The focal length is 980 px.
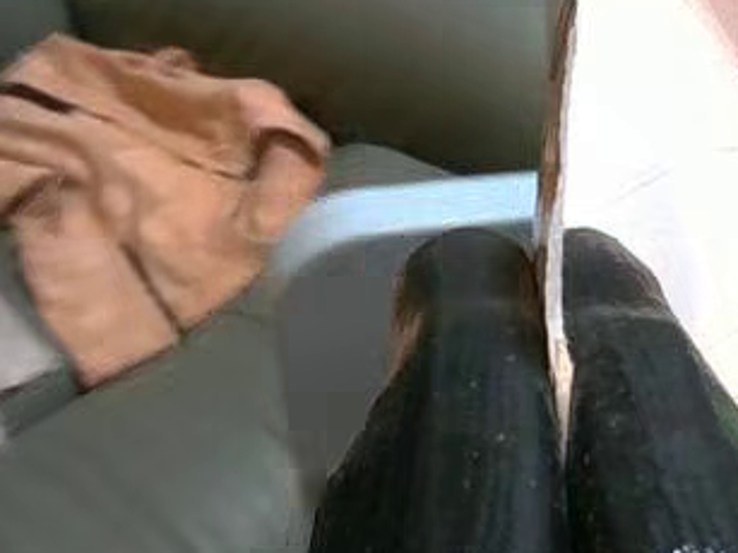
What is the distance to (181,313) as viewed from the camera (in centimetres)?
56.3

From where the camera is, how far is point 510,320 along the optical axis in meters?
0.072

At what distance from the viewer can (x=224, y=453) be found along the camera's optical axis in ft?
1.551

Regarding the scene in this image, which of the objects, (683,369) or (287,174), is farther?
(287,174)

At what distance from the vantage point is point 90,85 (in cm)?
72.9

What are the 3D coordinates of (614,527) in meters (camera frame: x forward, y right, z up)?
(0.059, 0.015, -0.015)

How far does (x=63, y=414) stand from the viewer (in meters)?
0.510

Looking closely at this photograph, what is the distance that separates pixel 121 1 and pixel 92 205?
286 mm

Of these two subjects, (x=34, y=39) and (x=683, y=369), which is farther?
(x=34, y=39)

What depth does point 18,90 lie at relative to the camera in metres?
0.722

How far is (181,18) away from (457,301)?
0.768 m

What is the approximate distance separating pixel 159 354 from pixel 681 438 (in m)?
0.505

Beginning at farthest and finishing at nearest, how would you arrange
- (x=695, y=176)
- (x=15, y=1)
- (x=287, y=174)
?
1. (x=15, y=1)
2. (x=287, y=174)
3. (x=695, y=176)

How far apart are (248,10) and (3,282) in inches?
11.86

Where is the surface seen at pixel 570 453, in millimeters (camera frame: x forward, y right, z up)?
(64, 13, -12)

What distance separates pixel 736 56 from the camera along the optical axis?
0.421 ft

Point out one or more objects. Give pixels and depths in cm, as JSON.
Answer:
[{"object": "wrapper", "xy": [707, 176], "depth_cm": 12.7}]

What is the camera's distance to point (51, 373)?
53.4 cm
